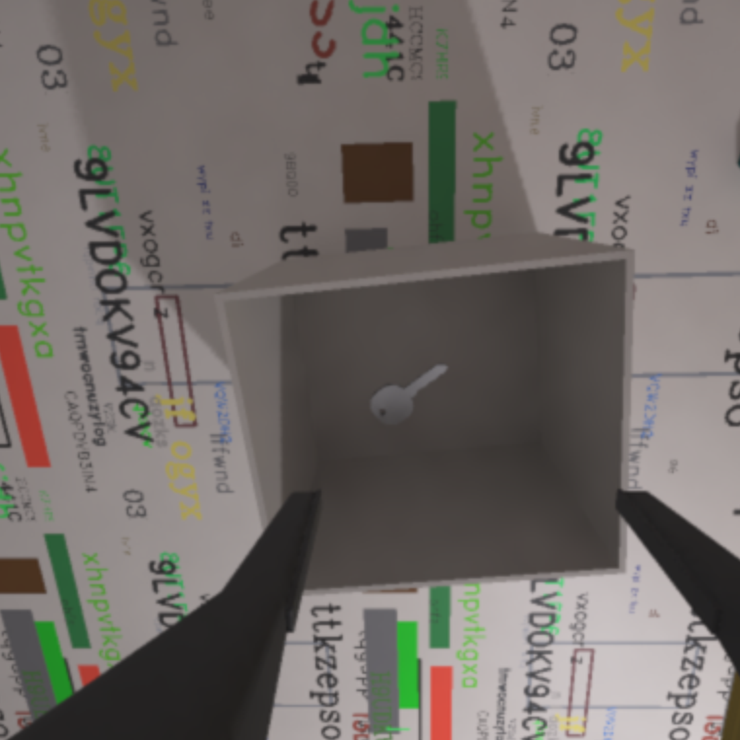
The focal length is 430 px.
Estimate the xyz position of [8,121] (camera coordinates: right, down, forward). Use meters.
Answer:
(-0.173, -0.120, 0.195)

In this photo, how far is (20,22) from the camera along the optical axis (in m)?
0.178

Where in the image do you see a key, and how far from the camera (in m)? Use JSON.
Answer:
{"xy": [402, 396], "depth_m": 0.232}

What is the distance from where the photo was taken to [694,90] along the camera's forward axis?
174 mm

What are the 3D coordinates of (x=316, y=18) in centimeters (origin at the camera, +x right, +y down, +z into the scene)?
(-2.4, -15.8, 17.1)

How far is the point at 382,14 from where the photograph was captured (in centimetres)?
16.9

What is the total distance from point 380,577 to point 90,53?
25.9cm

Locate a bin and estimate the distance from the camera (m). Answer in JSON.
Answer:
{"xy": [470, 437], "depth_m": 0.242}

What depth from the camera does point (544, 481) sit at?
211 mm

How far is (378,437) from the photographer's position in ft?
0.804

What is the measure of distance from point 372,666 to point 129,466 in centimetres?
20.3

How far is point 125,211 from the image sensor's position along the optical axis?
208mm

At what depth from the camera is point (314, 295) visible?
216 millimetres

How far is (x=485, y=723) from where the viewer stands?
0.325 metres

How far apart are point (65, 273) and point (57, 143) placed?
0.064 meters
